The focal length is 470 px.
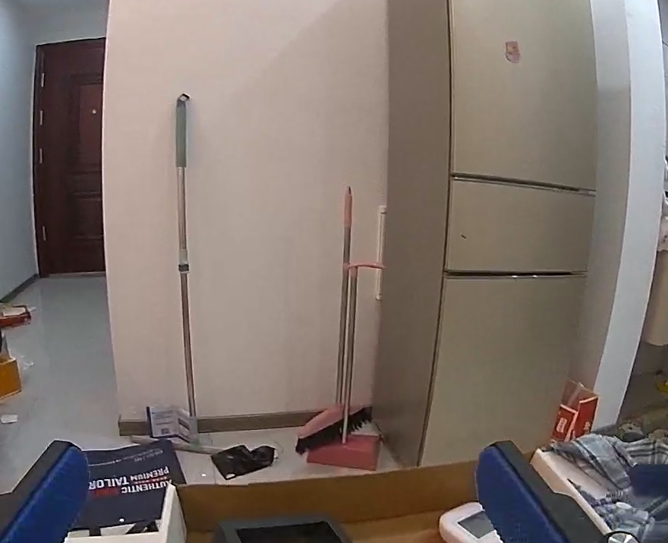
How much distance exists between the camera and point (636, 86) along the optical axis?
1.305m

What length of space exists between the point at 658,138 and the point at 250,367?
174.6 cm

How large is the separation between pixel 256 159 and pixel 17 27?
312.1 cm

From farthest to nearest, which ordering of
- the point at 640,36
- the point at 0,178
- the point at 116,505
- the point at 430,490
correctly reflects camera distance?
the point at 0,178, the point at 640,36, the point at 116,505, the point at 430,490

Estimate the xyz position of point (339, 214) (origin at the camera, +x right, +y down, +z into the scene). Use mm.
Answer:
(20, -191, 1560)

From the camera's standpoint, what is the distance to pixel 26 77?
314.0 cm

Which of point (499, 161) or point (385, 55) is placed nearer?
point (499, 161)

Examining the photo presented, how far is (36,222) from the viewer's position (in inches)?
140.08

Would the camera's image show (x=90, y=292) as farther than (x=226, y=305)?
Yes

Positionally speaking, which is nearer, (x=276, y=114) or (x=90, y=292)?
(x=276, y=114)

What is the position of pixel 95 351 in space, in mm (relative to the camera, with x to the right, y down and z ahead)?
(-1264, 412, 2224)

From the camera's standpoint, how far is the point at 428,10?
115.5 cm

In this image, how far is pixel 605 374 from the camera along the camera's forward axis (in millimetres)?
1540

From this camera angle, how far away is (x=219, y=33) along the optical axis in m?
1.344

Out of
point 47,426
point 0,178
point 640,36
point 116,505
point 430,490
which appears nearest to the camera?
point 430,490

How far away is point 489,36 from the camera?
1.063m

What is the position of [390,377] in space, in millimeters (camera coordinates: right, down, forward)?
(197, 360, 1562)

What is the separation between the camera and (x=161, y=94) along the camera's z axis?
133.8 centimetres

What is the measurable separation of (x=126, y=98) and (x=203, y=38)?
0.313 meters

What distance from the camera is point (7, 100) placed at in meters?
2.835

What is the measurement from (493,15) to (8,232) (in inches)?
139.69

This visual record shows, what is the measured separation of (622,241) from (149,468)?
1.779 meters

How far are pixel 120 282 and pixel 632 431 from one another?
7.095ft
